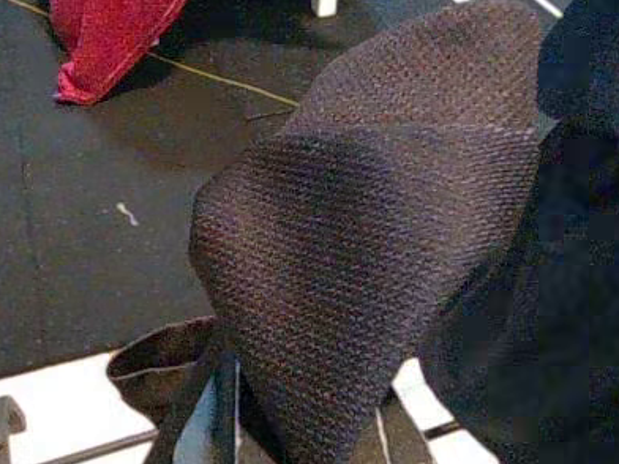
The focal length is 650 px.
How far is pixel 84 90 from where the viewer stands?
1.301m

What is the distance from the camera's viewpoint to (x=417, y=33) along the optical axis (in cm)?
9.1

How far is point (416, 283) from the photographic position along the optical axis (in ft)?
0.226

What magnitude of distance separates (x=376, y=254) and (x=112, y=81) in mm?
1327

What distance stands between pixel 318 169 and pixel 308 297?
16 millimetres

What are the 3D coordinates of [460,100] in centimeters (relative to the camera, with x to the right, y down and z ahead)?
(1.9, -1.7, 8.3)

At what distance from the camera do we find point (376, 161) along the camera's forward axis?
77 mm

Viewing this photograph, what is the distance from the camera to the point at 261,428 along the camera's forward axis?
7.3 cm

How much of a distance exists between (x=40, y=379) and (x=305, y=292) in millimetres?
951

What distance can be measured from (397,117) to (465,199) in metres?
0.015

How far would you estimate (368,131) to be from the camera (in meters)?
0.080

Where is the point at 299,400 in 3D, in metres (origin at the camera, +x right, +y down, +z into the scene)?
(-0.001, 0.018, 0.068)

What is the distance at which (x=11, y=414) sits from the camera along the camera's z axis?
0.819m

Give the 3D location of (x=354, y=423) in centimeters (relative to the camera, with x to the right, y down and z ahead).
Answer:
(0.5, 2.0, 6.8)

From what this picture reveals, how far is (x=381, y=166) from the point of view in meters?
0.077

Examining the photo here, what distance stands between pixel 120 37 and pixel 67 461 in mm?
834

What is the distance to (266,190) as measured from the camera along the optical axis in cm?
7.9

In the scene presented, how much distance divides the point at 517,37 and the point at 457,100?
15 millimetres
